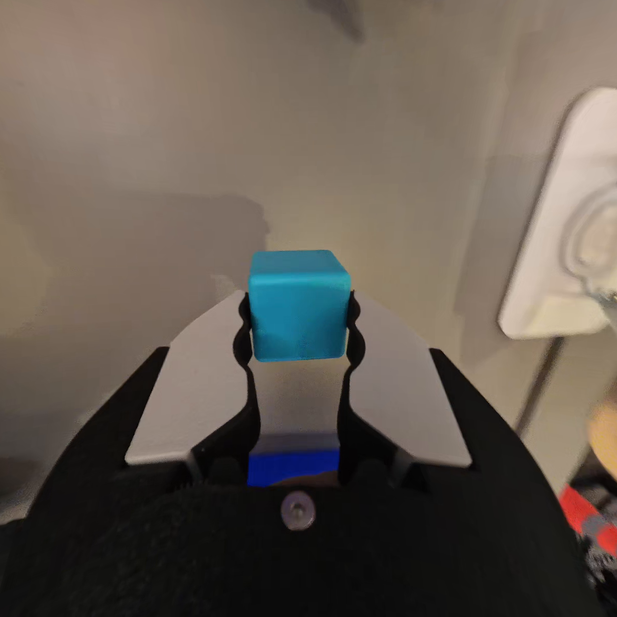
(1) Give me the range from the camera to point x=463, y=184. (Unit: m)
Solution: 0.243 m
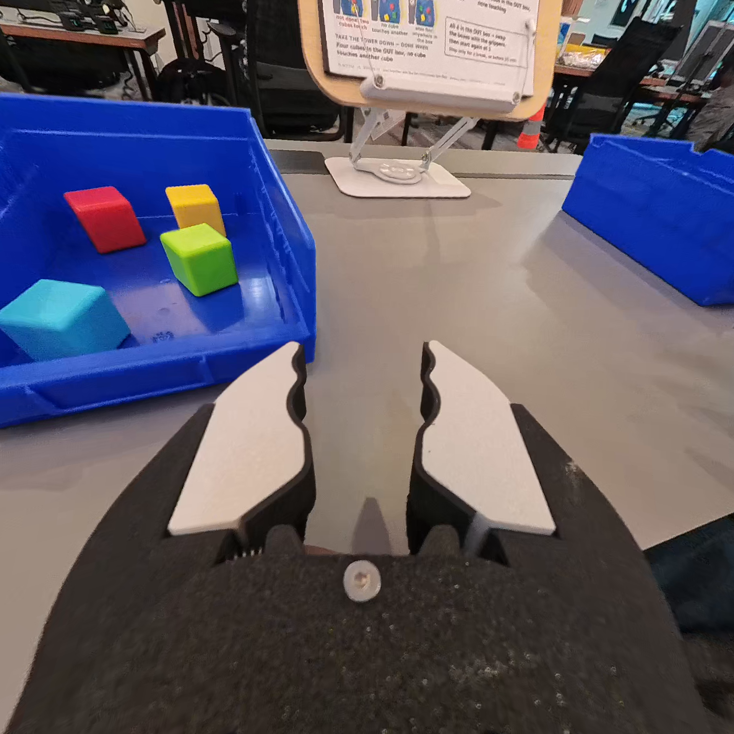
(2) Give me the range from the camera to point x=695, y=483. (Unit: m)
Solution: 0.209 m
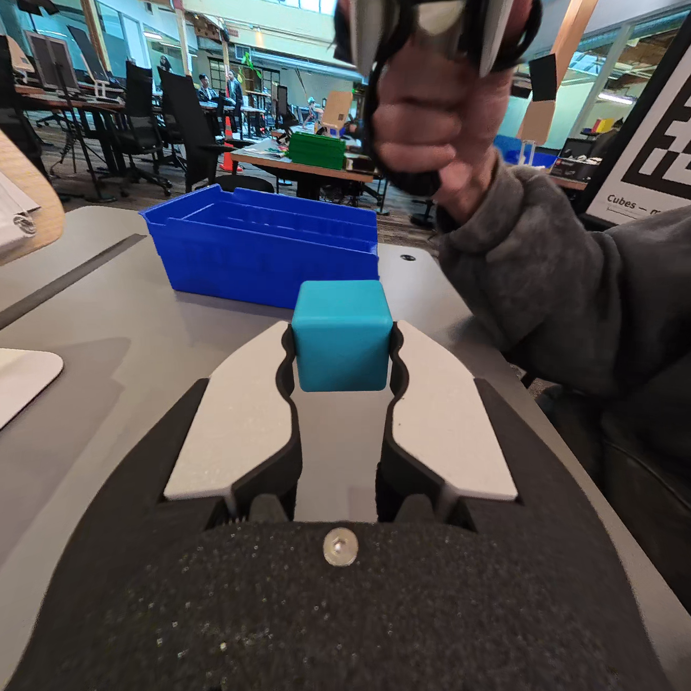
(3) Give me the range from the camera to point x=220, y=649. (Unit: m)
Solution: 0.039 m
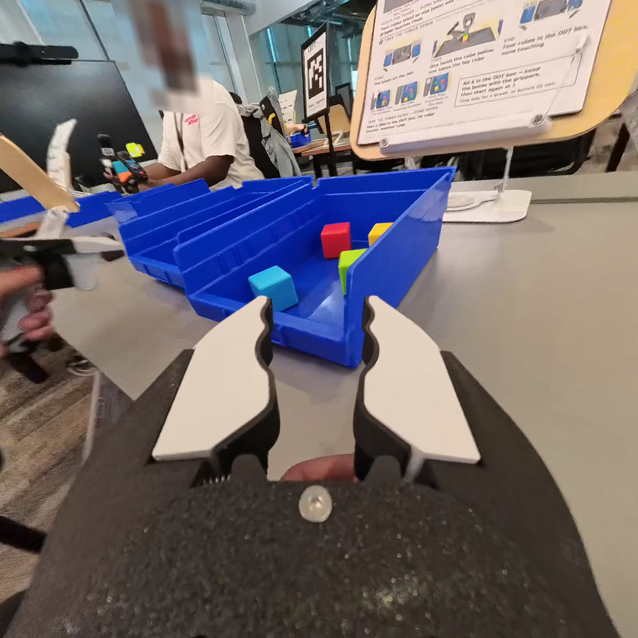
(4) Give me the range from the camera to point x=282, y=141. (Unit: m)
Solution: 1.355 m
